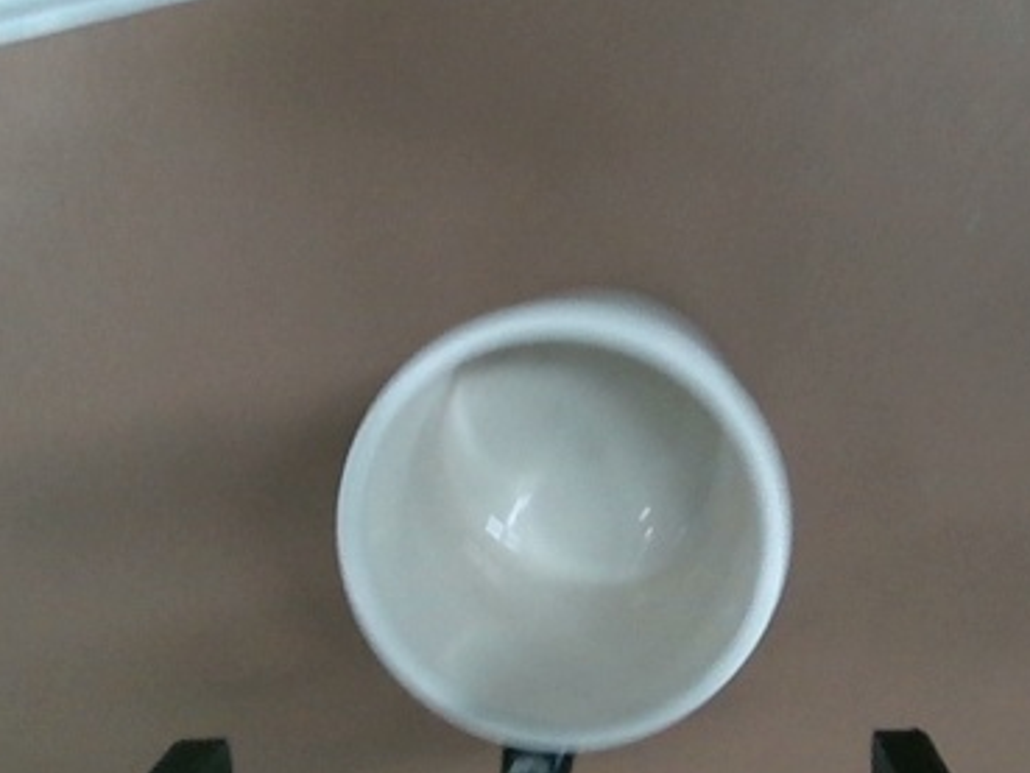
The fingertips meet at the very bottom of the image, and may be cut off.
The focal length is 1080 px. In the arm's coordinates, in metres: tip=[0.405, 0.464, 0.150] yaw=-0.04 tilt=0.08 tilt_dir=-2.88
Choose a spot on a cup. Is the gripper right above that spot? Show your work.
Cup: at (562, 498)
Spot straight below the gripper: (622, 501)
Gap right in the picture: about -0.017 m
Gap up in the picture: about 0.000 m
Picture right, in the arm's axes = (cos(yaw), sin(yaw)) = (cos(-0.04), sin(-0.04)) = (0.999, -0.040)
Picture up, in the arm's axes = (-sin(yaw), cos(yaw)) = (0.040, 0.999)
Move = gap right * picture right + gap up * picture up = -0.017 * (0.999, -0.040) + 0.000 * (0.040, 0.999) = (-0.017, 0.001) m
New position = tip + move = (0.405, 0.464) + (-0.017, 0.001) = (0.388, 0.465) m
Length of the move = sqrt((-0.017)^2 + 0.001^2) = 0.017 m
Lined up (within 0.02 m)? 0.017 < 0.02, so yes
